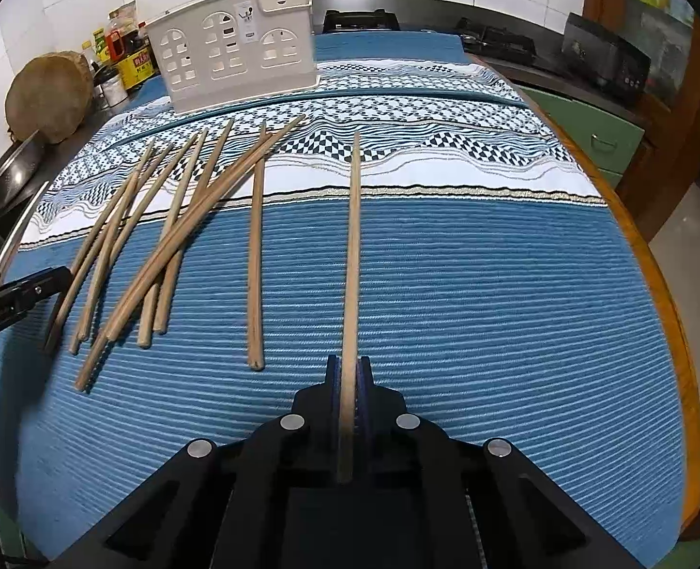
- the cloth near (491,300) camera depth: 0.146 m.
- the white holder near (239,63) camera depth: 0.249 m.
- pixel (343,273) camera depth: 0.158 m.
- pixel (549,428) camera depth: 0.107 m.
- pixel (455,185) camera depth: 0.193 m.
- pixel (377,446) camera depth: 0.070 m.
